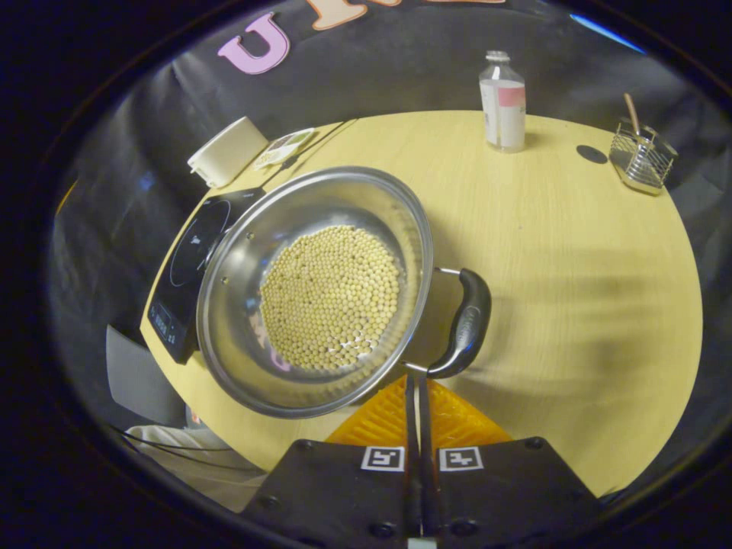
From the camera, how far is the surface at (x=269, y=260) in centimetres? The surface at (x=269, y=260) sits about 30.8 centimeters away.
Estimate, in the real 3D scene, the distance from the surface at (x=358, y=153) to the surface at (x=449, y=412). (Unit: centimetres) About 46.4 centimeters apart.
If I'm looking through this camera, how far away is the surface at (x=449, y=412) in centimetres? 9.3 centimeters.
What's the spatial distance between the surface at (x=481, y=293) and the surface at (x=412, y=407) in centimetres? About 8.8 centimeters.
hey which is further back, the surface at (x=481, y=293) or the surface at (x=320, y=330) That would be the surface at (x=320, y=330).
The surface at (x=358, y=153): how much farther than the surface at (x=412, y=407) in centimetres? 31.4 centimeters, approximately.
